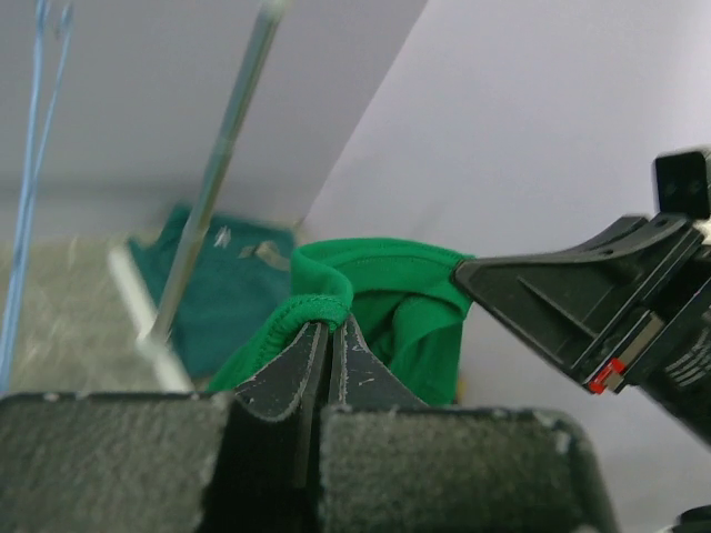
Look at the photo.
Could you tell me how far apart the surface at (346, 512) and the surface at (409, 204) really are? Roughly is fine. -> About 87 cm.
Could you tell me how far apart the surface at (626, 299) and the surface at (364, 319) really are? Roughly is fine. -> About 14 cm.
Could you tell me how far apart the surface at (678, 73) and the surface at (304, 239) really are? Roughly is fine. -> About 76 cm.
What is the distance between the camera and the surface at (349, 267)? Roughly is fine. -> It's about 20 cm away.
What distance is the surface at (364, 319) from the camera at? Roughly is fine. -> That's 22 cm.
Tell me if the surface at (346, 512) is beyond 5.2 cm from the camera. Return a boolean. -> false
